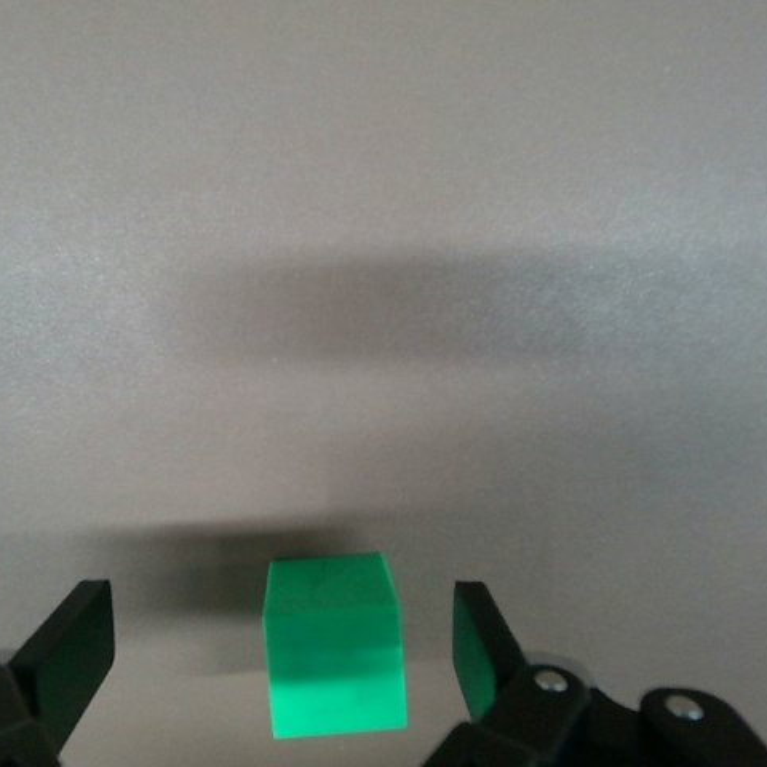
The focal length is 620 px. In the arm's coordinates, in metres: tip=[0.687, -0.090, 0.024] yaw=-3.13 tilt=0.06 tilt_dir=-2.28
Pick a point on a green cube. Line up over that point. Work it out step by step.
Green cube: at (334, 638)
Going straight down, the gripper lands at: (283, 624)
Offset right in the picture ≈ 0.013 m
Offset up in the picture ≈ 0.000 m
Picture right, in the arm's axes = (cos(yaw), sin(yaw)) = (cos(-3.13), sin(-3.13)) = (-1.000, -0.012)
Picture up, in the arm's axes = (-sin(yaw), cos(yaw)) = (0.012, -1.000)
Move = offset right × picture right + offset up × picture up = 0.013 × (-1.000, -0.012) + 0.000 × (0.012, -1.000) = (-0.013, 0.000) m
Goal = tip + move = (0.687, -0.090) + (-0.013, 0.000) = (0.674, -0.090) m
Length of the move = √((-0.013)² + 0.000²) = 0.013 m
Lined up to begin with (within 0.02 m)? 0.013 < 0.02, so yes
